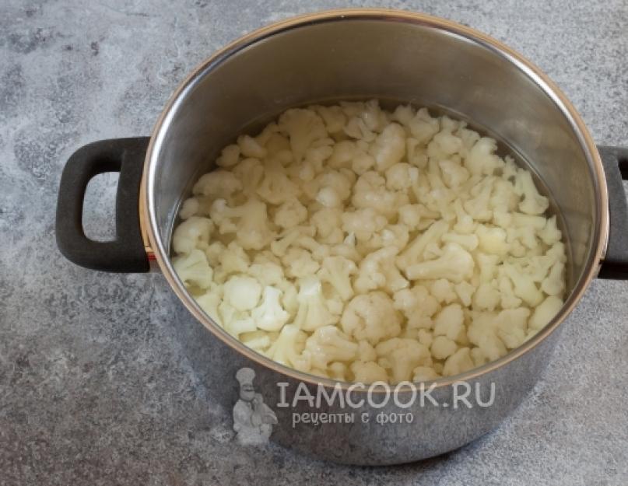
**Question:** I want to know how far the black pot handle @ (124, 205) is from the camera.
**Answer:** about 63.7 cm

